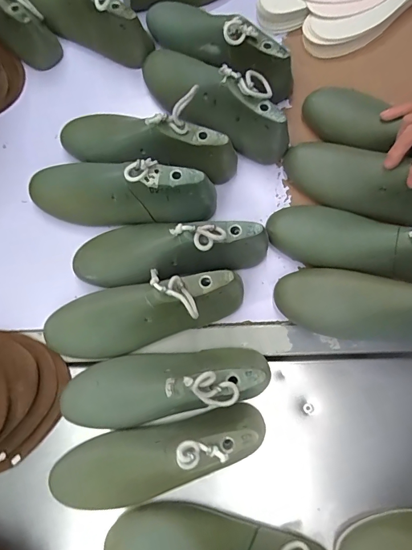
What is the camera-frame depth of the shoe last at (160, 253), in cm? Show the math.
Edge pixels: (72, 263), (267, 235)
Actual span parallel to the image plane ≈ 25.3 cm
Span in the image = √((267 - 72)² + (263 - 235)²) = 197 px
Focal length ≈ 380 px
Distance = focal length × actual span / span in the image = 380 × 25.3 / 197 = 48.8 cm
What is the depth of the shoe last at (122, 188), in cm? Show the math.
Edge pixels: (30, 197), (215, 188)
Actual span parallel to the image plane ≈ 24.3 cm
Span in the image = √((215 - 30)² + (197 - 188)²) = 185 px
Distance = focal length × actual span / span in the image = 380 × 24.3 / 185 = 49.9 cm
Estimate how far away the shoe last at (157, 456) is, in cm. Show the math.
Edge pixels: (48, 483), (265, 435)
Actual span parallel to the image plane ≈ 24.7 cm
Span in the image = √((265 - 48)² + (483 - 435)²) = 222 px
Distance = focal length × actual span / span in the image = 380 × 24.7 / 222 = 42.3 cm
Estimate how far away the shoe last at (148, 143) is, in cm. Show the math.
Edge pixels: (60, 130), (237, 161)
Actual span parallel to the image plane ≈ 24.7 cm
Span in the image = √((237 - 60)² + (161 - 130)²) = 180 px
Distance = focal length × actual span / span in the image = 380 × 24.7 / 180 = 52.1 cm
